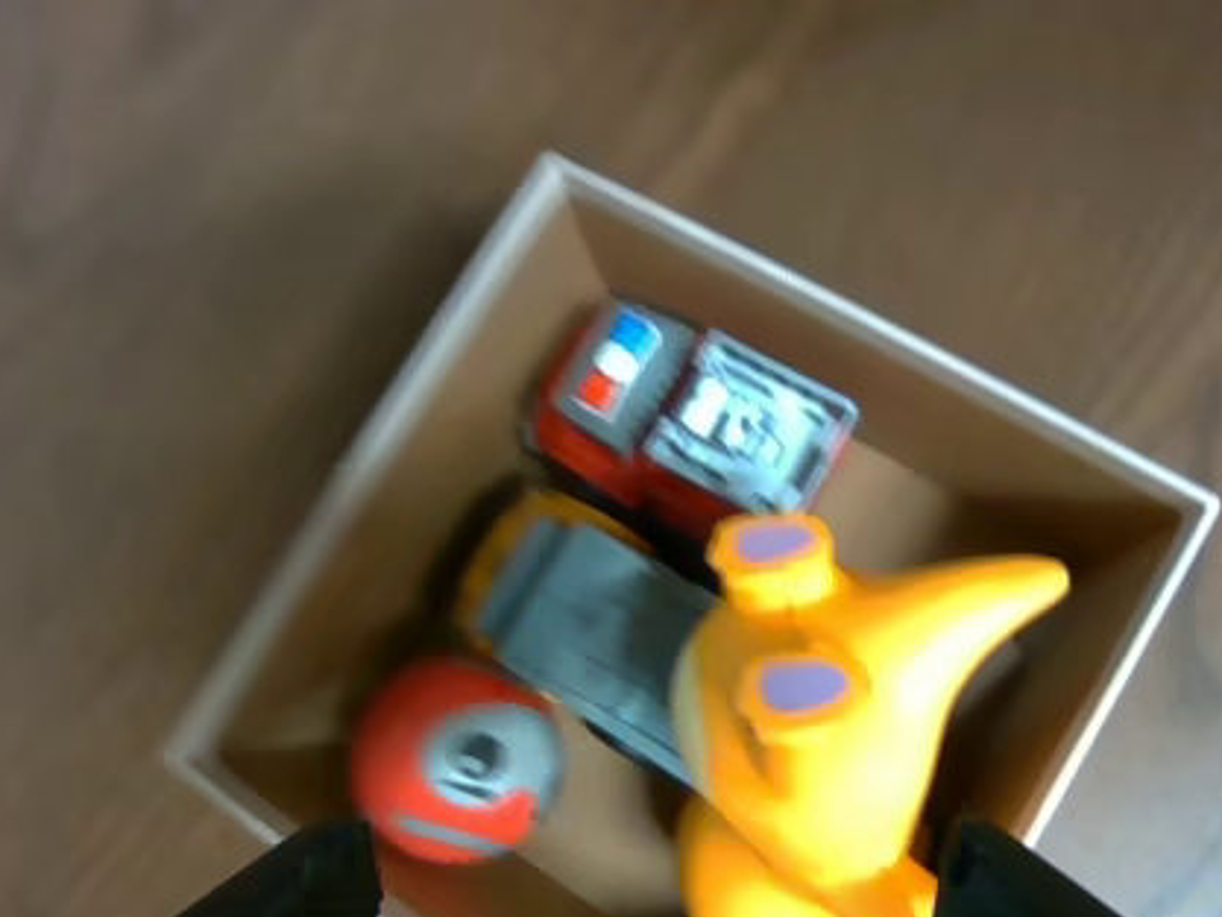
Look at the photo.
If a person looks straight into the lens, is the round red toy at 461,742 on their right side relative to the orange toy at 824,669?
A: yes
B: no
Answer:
A: yes
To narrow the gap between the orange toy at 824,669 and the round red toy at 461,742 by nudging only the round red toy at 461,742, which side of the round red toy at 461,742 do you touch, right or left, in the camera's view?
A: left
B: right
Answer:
A: left
